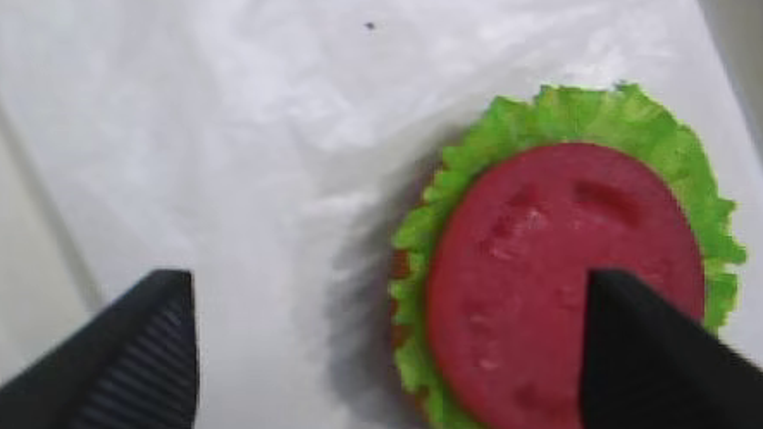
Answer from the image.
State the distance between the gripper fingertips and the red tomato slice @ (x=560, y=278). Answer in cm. About 11.6 cm.
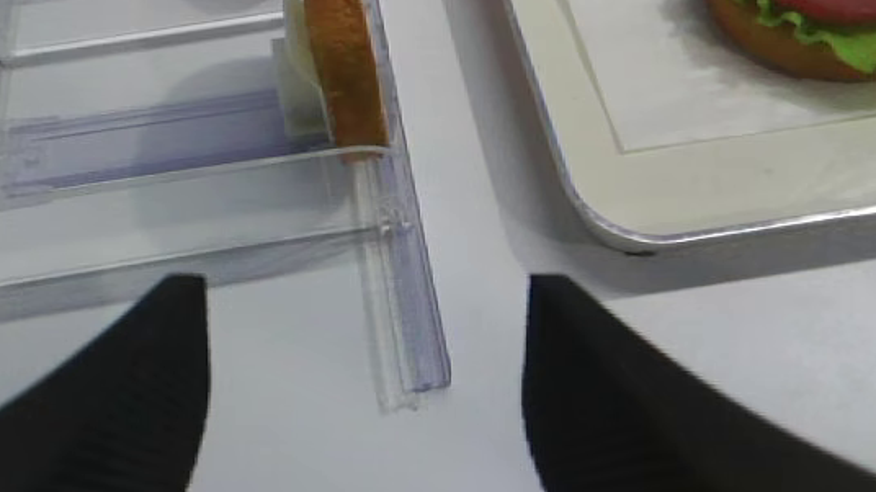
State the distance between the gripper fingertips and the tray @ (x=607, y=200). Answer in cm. About 20.6 cm.
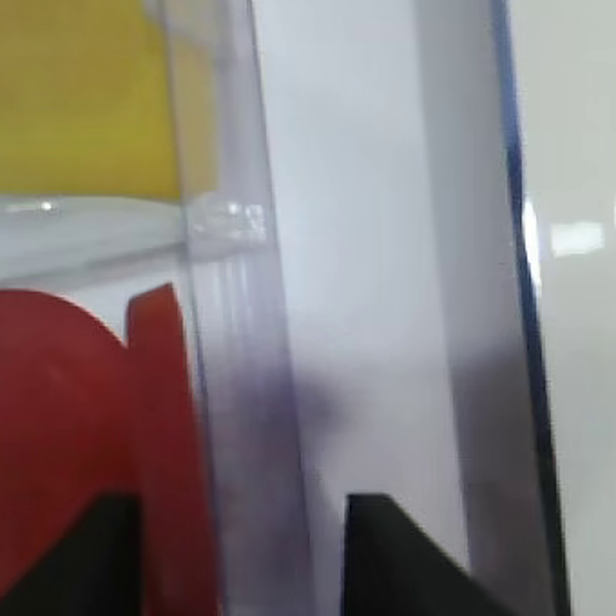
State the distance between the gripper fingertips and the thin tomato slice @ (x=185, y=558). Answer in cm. About 2.1 cm.
